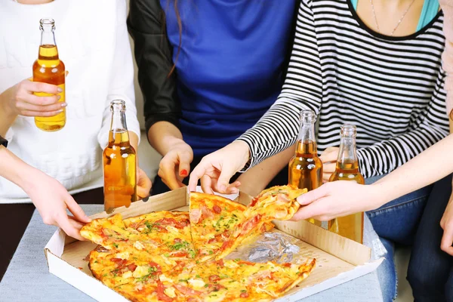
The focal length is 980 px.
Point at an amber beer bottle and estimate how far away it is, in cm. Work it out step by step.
Position in the image: (349, 174)
Edge pixels: (346, 124), (352, 239)
Size in pixels = √((352 − 346)² + (239 − 124)²) = 115 px
Real size ≈ 21.0 cm
Distance = focal length × real size / size in pixels = 980 × 21.0 / 115 = 179.0 cm
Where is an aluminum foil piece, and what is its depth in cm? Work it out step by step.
Position in the image: (270, 249)
Edge pixels: (226, 257), (300, 248)
Size in pixels = √((300 − 226)² + (257 − 248)²) = 75 px
Real size ≈ 13.1 cm
Distance = focal length × real size / size in pixels = 980 × 13.1 / 75 = 171.2 cm
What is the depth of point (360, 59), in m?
2.286
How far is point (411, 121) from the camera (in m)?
2.334
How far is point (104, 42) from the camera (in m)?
2.326
